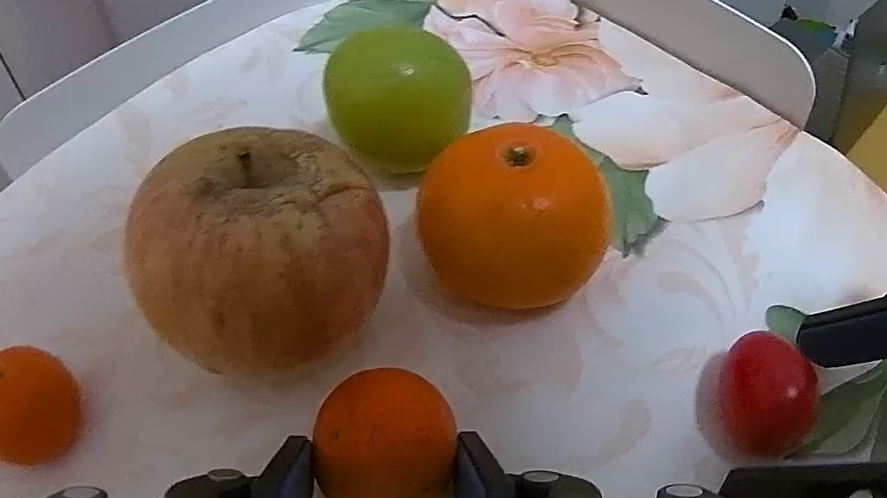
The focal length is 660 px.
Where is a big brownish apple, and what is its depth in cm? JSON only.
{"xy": [257, 249], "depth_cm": 14.5}
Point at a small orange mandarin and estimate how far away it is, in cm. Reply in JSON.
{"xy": [386, 447], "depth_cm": 13.9}
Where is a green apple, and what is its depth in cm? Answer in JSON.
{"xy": [397, 96], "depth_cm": 20.3}
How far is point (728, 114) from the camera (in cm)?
23.2
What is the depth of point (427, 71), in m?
0.204
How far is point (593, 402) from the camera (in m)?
0.175
